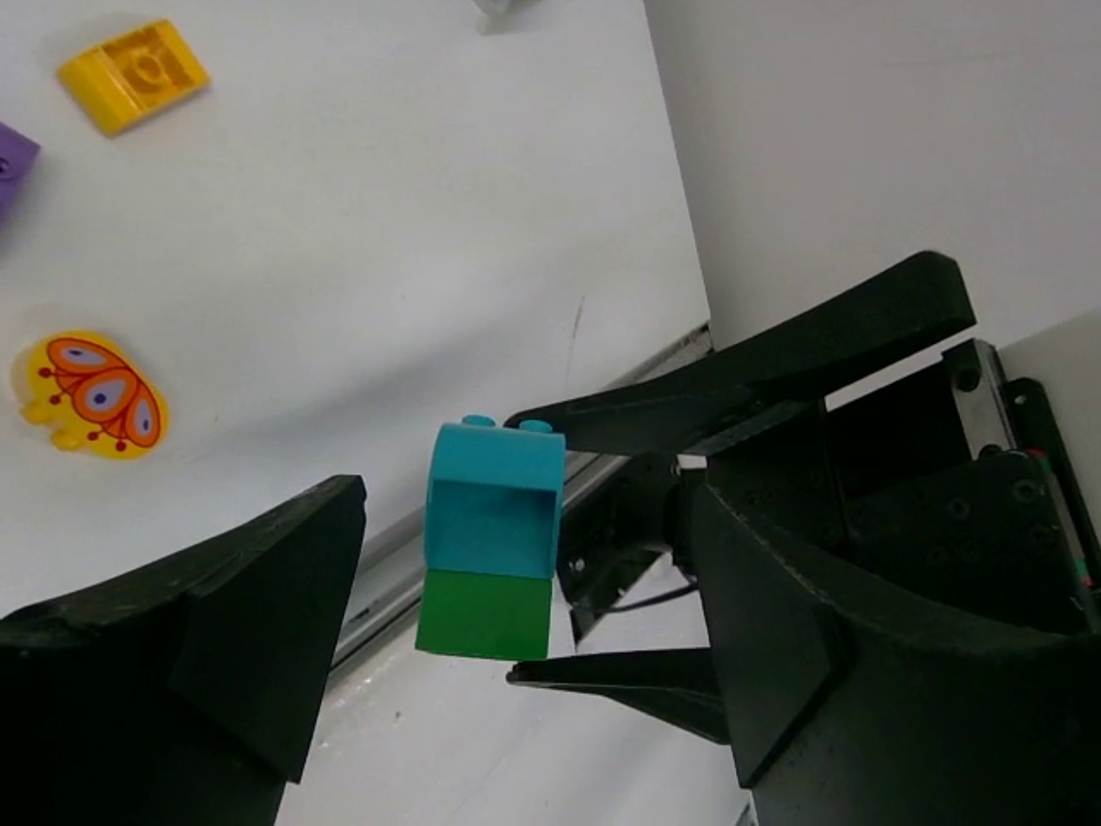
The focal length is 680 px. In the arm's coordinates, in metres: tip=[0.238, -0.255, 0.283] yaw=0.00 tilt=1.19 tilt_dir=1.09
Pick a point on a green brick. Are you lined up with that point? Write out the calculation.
Green brick: at (475, 615)
Going straight down, the gripper lands at: (492, 493)
Offset right in the picture ≈ 0.004 m
Offset up in the picture ≈ -0.030 m
Picture right, in the arm's axes = (cos(yaw), sin(yaw)) = (cos(0.00), sin(0.00)) = (1.000, 0.000)
Picture up, in the arm's axes = (-sin(yaw), cos(yaw)) = (0.000, 1.000)
Move = offset right × picture right + offset up × picture up = 0.004 × (1.000, 0.000) + (-0.030) × (0.000, 1.000) = (0.004, -0.030) m
Goal = tip + move = (0.238, -0.255) + (0.004, -0.030) = (0.242, -0.285) m
Distance to move = √(0.004² + (-0.030)²) = 0.030 m
Lined up (within 0.02 m)? 0.030 ≥ 0.02, so no
